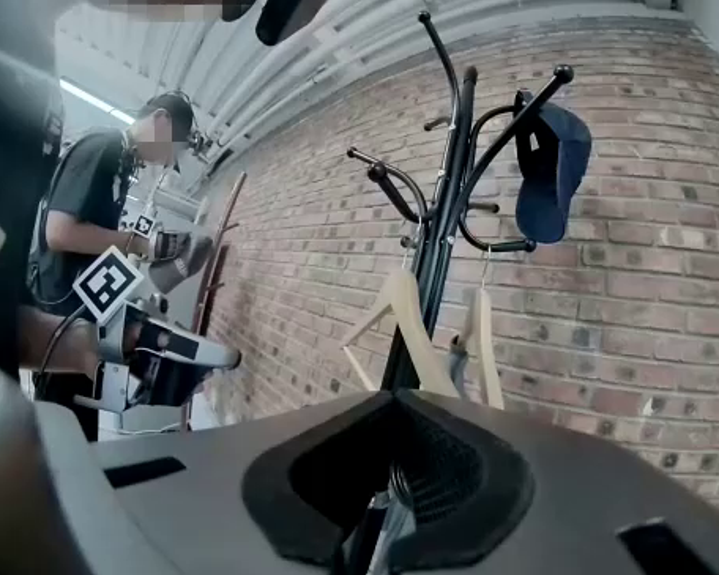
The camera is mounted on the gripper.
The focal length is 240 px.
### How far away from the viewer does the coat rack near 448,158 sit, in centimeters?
From where the picture was taken, the coat rack near 448,158 is about 30.6cm away.

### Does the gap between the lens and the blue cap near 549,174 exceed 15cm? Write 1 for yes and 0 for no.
1

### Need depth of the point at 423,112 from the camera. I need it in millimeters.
The z-distance from the camera to the point at 423,112 is 757mm.

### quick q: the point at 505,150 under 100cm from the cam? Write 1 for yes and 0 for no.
1

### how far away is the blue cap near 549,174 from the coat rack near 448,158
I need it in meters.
The Euclidean distance from the coat rack near 448,158 to the blue cap near 549,174 measures 0.206m.

